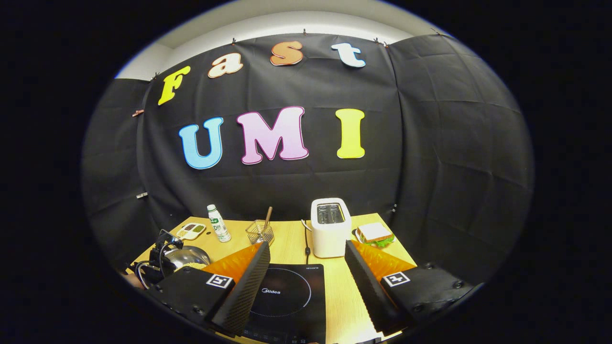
Does the white toaster fit in 240 millimetres of space side to side?
Answer:
Yep.
Next: the white toaster or the bottle, which is closer to the camera?
Answer:
The white toaster, by the look of it.
Quick one: depth of the sandwich, in mm?
Answer:
Looks like 490 millimetres.
